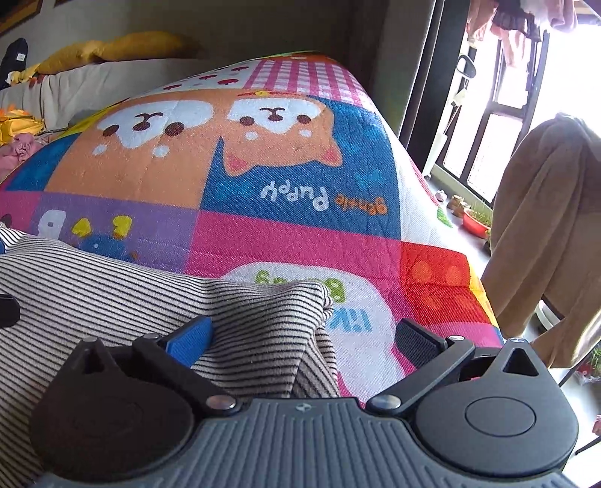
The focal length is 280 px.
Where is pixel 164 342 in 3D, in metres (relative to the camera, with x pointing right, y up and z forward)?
(-0.052, -0.033, 0.091)

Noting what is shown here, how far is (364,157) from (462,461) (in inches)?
11.72

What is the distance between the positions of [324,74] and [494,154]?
8.732ft

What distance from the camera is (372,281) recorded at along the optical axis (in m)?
0.248

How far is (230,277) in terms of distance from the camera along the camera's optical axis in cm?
21.8

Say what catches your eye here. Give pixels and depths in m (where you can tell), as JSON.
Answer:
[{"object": "tan cloth", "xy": [545, 225]}, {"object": "red bowl", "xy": [475, 225], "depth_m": 2.028}, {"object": "garment", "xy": [113, 300]}]

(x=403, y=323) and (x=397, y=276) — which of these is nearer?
(x=403, y=323)

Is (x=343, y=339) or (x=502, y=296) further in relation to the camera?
(x=502, y=296)

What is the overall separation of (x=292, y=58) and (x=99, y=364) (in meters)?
0.561

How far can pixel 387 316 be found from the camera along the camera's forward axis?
22.0cm

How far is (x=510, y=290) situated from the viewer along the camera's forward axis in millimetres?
682

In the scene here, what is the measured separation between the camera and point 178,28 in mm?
824

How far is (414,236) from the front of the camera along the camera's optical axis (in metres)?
0.273

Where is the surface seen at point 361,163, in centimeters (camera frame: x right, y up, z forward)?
(6.3, 9.8, 28.8)

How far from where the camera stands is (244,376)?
0.371 ft

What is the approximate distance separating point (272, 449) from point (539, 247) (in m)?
0.877

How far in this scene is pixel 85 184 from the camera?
21.2 cm
